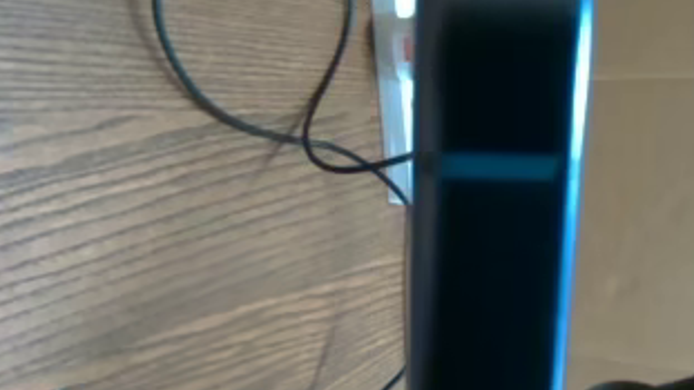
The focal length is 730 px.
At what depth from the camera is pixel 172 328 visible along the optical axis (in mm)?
424

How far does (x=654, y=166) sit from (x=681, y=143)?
0.044 m

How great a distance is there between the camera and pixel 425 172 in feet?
0.167

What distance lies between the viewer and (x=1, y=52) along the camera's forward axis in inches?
13.47

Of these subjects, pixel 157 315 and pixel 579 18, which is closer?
pixel 579 18

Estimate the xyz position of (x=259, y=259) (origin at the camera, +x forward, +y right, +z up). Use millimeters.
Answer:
(478, -54, -42)

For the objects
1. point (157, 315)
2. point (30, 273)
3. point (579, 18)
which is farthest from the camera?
point (157, 315)

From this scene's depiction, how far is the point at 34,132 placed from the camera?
13.97 inches

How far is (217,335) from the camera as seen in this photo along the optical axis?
45.1 cm

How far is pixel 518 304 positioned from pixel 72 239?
351 millimetres

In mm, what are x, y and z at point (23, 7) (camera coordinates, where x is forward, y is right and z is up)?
(350, -144, 84)

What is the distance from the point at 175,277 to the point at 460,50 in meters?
0.392

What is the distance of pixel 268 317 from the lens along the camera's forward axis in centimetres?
48.8

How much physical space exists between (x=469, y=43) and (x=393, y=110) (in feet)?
1.755

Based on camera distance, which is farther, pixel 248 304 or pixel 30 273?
pixel 248 304

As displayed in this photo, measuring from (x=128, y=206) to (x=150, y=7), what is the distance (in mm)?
107

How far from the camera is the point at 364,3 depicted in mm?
566

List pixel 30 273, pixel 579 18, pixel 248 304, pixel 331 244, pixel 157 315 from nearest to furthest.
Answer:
pixel 579 18, pixel 30 273, pixel 157 315, pixel 248 304, pixel 331 244

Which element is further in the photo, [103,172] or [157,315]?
[157,315]

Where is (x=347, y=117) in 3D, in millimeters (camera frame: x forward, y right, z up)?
(552, 2, 58)

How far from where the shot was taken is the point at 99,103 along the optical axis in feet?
1.255

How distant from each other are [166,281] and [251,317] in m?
0.074

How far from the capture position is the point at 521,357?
5.2cm
